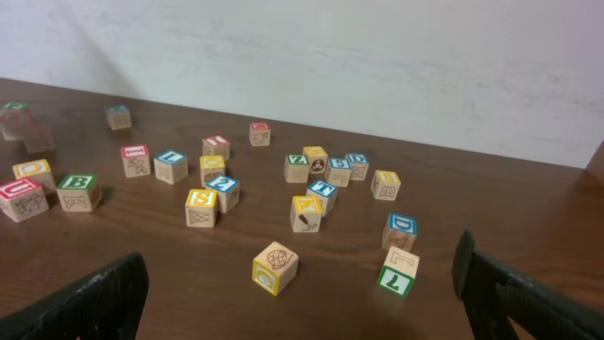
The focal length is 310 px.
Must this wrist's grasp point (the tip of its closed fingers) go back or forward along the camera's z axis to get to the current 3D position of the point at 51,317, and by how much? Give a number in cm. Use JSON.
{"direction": "back", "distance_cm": 3.5}

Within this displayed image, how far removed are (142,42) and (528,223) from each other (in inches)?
27.61

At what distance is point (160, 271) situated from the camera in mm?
282

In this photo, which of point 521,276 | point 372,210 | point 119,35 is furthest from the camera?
point 119,35

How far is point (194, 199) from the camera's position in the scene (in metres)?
0.33

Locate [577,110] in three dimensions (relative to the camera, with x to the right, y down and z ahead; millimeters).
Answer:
(521, -110, 568)

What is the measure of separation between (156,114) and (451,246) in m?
0.53

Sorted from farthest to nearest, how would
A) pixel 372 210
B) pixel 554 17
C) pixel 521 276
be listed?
pixel 554 17 > pixel 372 210 > pixel 521 276

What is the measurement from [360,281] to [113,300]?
10.37 inches

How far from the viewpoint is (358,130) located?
62.2 cm

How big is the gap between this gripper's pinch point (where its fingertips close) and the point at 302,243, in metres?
0.25

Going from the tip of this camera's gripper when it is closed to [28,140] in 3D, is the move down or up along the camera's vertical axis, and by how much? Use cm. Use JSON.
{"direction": "up", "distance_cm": 7.2}

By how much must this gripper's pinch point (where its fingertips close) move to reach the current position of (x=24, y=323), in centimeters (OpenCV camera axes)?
(-4.9, -0.7, -4.0)

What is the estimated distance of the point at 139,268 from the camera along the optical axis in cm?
8.7

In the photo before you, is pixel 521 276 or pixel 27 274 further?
pixel 27 274

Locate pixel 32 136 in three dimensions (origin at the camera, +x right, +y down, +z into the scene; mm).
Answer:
(-356, -43, 405)

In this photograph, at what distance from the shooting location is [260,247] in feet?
1.06

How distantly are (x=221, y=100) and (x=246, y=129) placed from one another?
0.10 meters

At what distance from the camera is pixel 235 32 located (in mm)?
546

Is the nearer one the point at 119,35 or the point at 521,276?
the point at 521,276

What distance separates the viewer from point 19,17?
1.838ft

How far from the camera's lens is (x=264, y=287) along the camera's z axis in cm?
27.9

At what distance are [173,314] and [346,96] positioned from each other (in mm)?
469

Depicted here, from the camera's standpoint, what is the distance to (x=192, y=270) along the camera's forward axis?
0.29 metres

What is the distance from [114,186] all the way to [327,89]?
1.286ft

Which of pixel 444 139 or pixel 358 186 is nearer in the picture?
pixel 358 186

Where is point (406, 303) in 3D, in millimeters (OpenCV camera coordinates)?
(101, 127, 287)
